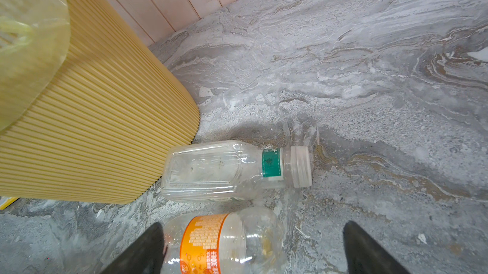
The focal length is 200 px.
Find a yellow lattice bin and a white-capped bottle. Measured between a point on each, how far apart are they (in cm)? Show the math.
Yellow lattice bin: pixel (85, 148), depth ≈ 21.1 cm
White-capped bottle: pixel (222, 170), depth ≈ 21.0 cm
Gap across the image ≈ 14.6 cm
Depth gap = 21.1 − 21.0 = 0.1 cm
Distance = √(gap across the image² + depth gap²) = √(14.6² + 0.1²) = 14.6 cm
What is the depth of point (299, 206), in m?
0.219
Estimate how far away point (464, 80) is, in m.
0.209
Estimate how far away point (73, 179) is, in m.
0.229
